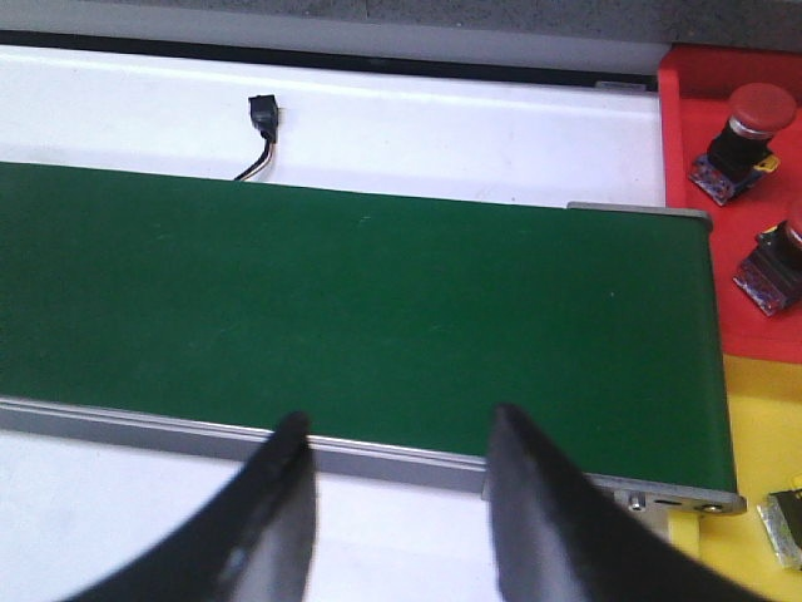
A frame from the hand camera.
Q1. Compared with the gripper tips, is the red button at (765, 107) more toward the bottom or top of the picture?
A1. Top.

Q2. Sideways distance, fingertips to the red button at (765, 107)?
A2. 21.7 cm to the right.

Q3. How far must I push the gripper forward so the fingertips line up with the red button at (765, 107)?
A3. 29.3 cm.

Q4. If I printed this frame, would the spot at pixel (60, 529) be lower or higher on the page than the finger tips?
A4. Lower.

